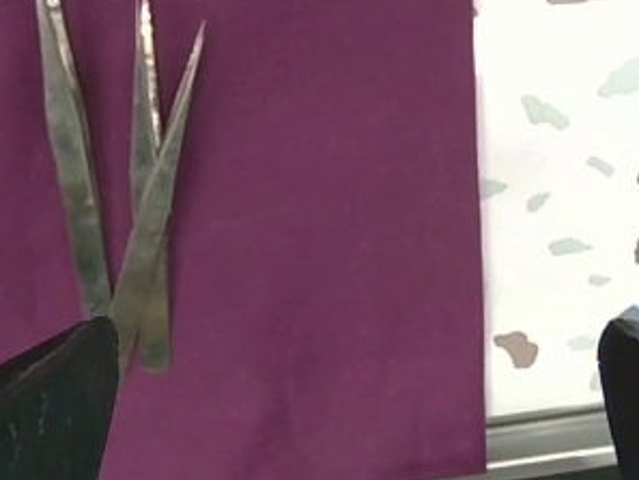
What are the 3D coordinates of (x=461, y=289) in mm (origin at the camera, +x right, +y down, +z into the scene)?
(49, 17, 288)

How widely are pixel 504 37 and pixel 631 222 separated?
81 millimetres

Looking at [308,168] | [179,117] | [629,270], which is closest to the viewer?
[179,117]

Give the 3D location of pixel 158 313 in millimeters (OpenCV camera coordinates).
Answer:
(-53, 24, 282)

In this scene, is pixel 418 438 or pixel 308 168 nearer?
pixel 308 168

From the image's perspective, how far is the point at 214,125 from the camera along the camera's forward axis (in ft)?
0.842

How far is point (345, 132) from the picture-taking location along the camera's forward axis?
26.1 cm

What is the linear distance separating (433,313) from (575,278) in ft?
0.169

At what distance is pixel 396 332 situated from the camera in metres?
0.294

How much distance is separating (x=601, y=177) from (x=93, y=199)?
16.3cm

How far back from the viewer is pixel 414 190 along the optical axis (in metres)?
0.271

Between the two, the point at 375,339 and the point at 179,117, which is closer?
the point at 179,117

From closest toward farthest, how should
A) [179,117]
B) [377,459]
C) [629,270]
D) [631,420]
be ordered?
[631,420], [179,117], [629,270], [377,459]

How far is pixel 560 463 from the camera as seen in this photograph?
0.327 metres

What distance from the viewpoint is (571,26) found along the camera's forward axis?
0.253 metres

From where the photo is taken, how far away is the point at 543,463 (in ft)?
1.072

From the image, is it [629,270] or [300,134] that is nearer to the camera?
[300,134]

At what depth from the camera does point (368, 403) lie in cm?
30.5

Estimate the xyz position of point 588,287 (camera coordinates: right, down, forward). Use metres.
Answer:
(0.095, 0.017, 0.294)

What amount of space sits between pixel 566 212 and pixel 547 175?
0.016 metres

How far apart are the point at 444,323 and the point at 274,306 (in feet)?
0.195

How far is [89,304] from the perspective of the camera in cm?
27.9

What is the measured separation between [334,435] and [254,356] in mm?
45
